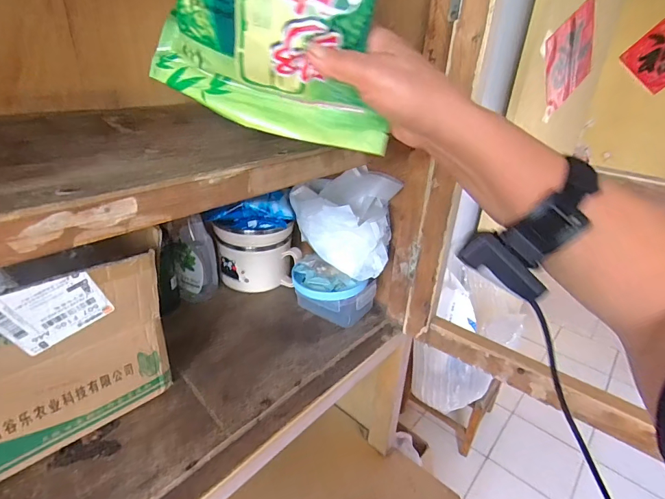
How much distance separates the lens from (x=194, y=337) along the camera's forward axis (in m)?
0.576

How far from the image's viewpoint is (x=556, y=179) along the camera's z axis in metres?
0.273

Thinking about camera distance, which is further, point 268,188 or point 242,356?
point 242,356

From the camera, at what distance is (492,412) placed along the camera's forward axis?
1623mm

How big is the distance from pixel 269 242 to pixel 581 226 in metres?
0.482

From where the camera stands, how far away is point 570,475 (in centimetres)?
141.4

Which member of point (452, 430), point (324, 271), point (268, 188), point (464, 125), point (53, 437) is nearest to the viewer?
point (464, 125)

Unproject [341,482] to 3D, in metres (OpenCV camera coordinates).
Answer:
(0.017, 0.423, 0.701)

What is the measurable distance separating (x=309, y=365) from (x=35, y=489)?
12.25 inches

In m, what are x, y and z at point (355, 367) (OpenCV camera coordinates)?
(0.032, 0.166, 0.542)

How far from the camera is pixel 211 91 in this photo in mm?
341

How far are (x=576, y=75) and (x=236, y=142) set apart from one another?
193.6 cm

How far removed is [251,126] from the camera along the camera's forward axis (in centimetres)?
34.6

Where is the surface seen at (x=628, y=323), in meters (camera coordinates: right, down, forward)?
(0.211, 0.053, 0.276)

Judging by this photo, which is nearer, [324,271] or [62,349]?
[62,349]

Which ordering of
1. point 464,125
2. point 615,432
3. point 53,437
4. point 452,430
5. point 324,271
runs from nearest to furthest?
point 464,125
point 53,437
point 615,432
point 324,271
point 452,430

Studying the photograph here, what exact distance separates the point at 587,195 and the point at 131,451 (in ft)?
1.598

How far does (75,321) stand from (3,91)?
0.300m

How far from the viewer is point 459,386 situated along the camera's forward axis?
1.348m

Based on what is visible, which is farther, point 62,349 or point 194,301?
point 194,301

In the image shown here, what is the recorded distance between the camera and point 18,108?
0.459 m

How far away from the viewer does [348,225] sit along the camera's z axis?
54.0cm

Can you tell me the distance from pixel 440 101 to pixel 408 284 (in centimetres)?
35.5
